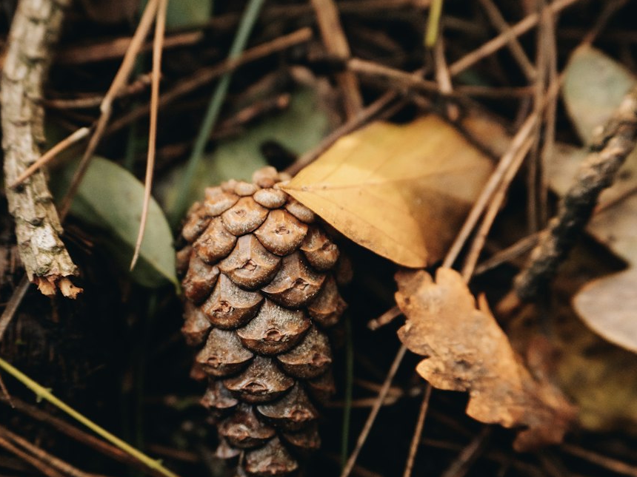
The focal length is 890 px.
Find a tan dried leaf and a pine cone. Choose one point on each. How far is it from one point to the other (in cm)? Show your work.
Tan dried leaf: at (396, 187), depth ~ 18.7 cm
Pine cone: at (261, 331), depth ~ 17.4 cm
Gap in the image plane ~ 4.1 cm
Depth gap = 18.7 - 17.4 = 1.3 cm
Total distance = sqrt(gap in the image plane**2 + depth gap**2) = sqrt(4.1**2 + 1.3**2) = 4.3 cm
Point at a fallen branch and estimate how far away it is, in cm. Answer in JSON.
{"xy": [44, 41], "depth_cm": 19.2}
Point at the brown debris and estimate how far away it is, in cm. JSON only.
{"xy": [477, 359], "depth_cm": 18.3}
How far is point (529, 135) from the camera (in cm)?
20.5
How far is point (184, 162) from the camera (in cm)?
20.6
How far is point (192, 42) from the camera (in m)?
0.207
